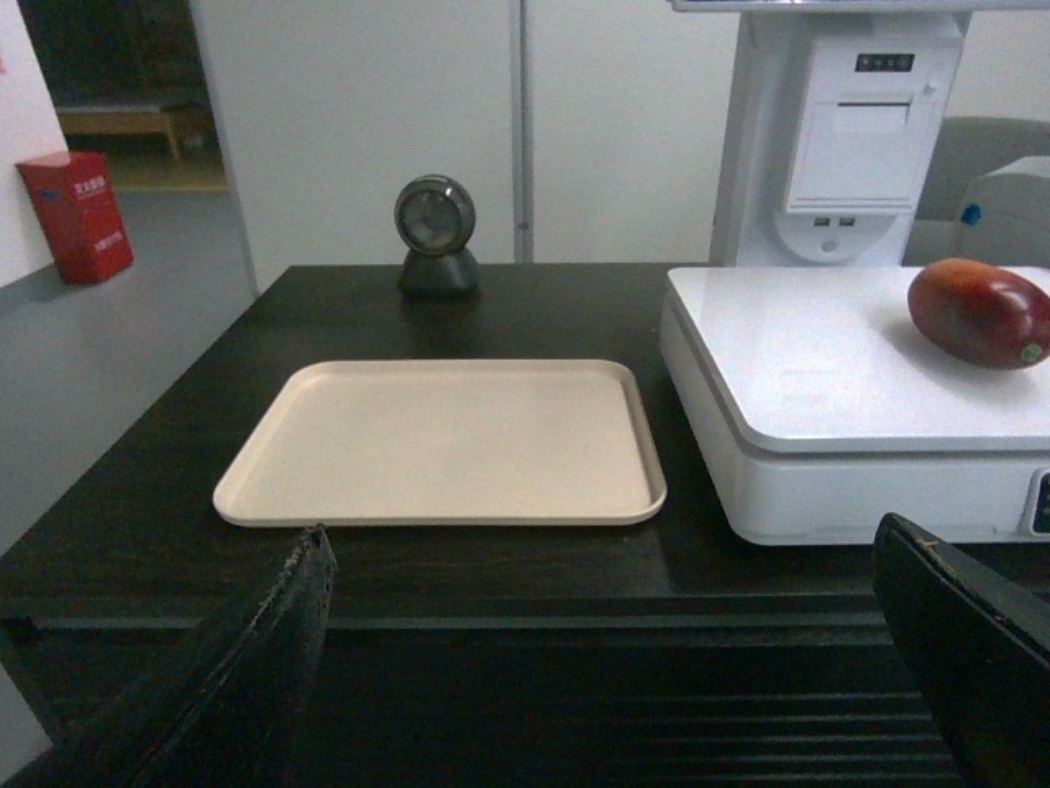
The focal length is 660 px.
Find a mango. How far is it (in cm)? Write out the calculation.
Position in the image: (980, 314)
Endpoints: (967, 361), (996, 267)
Size in pixels = sqrt((996 - 967)**2 + (361 - 267)**2) = 98 px
True size ~ 6.4 cm
Distance = focal length * true size / size in pixels = 660 * 6.4 / 98 = 43.1 cm
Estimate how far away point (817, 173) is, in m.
0.589
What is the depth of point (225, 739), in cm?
7.3
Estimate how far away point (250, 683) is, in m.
0.077
